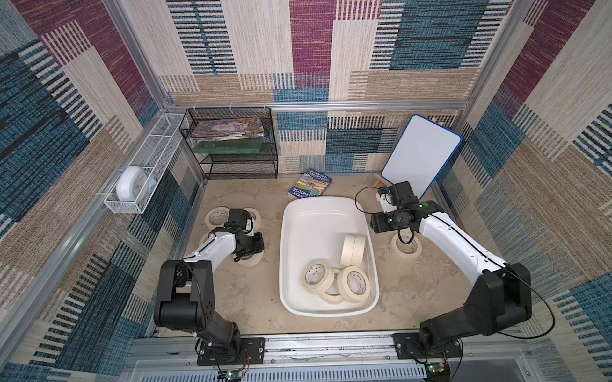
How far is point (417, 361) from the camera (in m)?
0.72
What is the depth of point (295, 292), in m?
0.85
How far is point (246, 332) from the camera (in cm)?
79.1
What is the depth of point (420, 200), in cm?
101.1
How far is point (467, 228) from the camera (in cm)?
102.9
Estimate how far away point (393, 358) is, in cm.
73.8
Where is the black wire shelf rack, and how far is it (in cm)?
(249, 152), 95.3 cm
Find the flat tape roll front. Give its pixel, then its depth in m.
(329, 298), 0.819 m
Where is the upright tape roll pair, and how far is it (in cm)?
(352, 253), 84.8 cm
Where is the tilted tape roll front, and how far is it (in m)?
(353, 285), 0.875 m
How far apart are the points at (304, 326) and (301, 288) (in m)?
0.12
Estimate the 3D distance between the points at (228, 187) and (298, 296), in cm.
63.5
